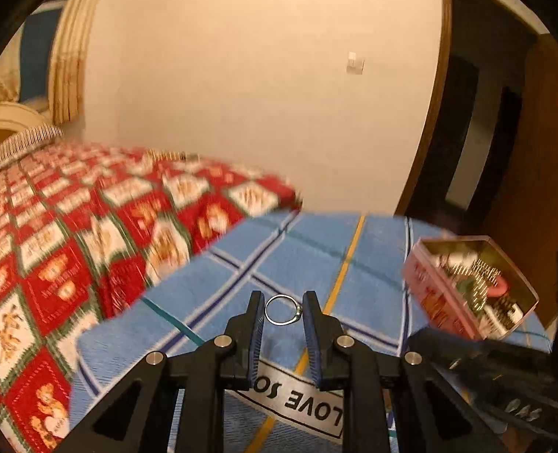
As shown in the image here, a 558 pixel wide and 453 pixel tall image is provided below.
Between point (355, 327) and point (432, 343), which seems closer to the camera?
point (432, 343)

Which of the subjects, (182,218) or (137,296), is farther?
(182,218)

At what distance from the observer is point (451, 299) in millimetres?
155

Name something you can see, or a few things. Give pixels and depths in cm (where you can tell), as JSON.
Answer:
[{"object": "thin silver ring", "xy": [297, 310]}, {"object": "bed", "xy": [95, 225], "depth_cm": 20.5}, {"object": "blue checked towel", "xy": [316, 251], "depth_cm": 23.9}]

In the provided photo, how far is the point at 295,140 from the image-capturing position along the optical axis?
4.093 feet

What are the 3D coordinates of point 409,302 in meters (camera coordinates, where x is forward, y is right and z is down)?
(0.201, 0.138, 0.079)

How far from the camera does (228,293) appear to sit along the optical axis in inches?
6.83

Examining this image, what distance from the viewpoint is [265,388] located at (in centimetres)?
11.8

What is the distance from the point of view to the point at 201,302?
15.7 centimetres

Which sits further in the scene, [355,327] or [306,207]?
[306,207]

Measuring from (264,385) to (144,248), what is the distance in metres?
0.185

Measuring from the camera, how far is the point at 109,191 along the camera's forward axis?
30.0 cm

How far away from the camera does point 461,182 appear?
224.6 centimetres

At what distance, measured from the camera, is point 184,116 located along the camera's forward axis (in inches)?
53.50

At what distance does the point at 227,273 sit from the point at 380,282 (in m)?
0.157

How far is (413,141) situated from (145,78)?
1.926m

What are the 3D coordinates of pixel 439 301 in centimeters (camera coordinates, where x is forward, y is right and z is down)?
(17.0, 15.6, 7.0)

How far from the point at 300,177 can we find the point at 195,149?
769mm
